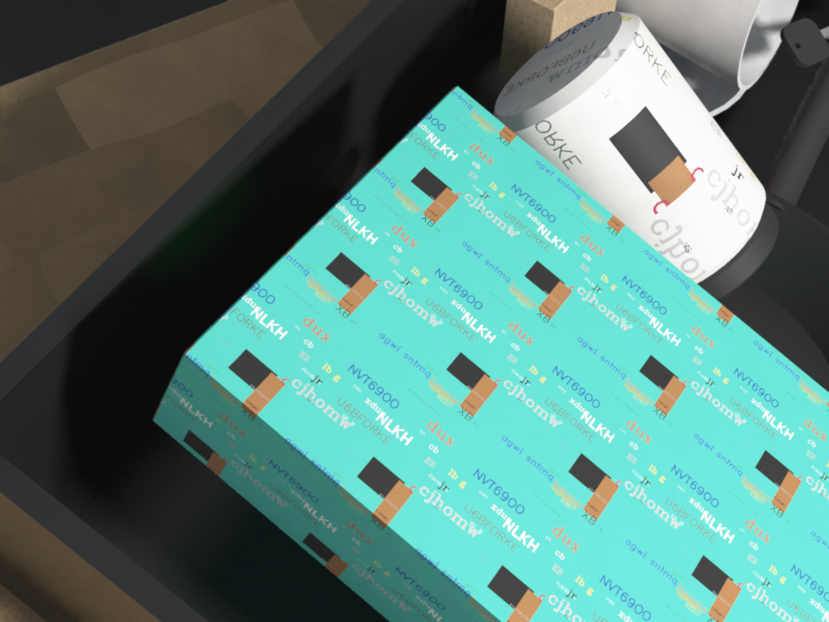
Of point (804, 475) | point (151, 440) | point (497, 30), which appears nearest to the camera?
point (804, 475)

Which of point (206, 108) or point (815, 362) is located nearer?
point (815, 362)

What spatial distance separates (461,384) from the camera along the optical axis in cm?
54.2

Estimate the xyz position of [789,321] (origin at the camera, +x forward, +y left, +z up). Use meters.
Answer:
(0.771, -0.206, -0.006)

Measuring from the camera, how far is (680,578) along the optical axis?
535 millimetres

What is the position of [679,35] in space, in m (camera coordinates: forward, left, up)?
(0.814, -0.154, 0.160)

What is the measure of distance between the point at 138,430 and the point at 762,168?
0.418 metres

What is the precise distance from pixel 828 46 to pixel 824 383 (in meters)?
0.201

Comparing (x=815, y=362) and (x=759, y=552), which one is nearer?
(x=759, y=552)

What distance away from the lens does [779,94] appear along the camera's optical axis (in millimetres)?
903

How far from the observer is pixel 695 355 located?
59.0 cm

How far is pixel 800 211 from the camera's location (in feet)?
2.500

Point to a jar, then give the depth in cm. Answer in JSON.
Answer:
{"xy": [643, 148], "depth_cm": 65.4}

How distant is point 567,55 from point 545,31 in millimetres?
94

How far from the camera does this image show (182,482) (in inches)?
28.18

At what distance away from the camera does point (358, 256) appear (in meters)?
0.553

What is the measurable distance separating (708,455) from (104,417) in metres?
0.296

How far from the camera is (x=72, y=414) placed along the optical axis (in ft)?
2.089
